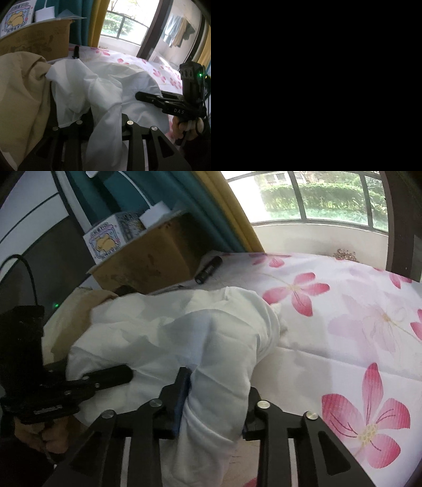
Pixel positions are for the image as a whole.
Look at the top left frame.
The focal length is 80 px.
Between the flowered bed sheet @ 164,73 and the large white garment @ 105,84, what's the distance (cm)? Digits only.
50.3
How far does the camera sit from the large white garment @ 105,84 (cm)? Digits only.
10.5
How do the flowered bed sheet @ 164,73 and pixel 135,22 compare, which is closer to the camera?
flowered bed sheet @ 164,73
